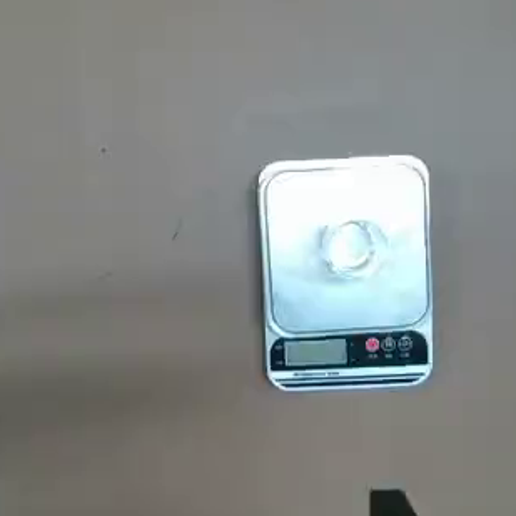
Determine the physical width of the scale.
A. 0.141m
B. 0.065m
A

Tell me how long the scale is, end to end.
A. 0.416m
B. 0.857m
C. 0.202m
D. 0.098m
C

Camera distance of the scale?
A. 0.549m
B. 0.263m
C. 2.391m
D. 1.145m
A

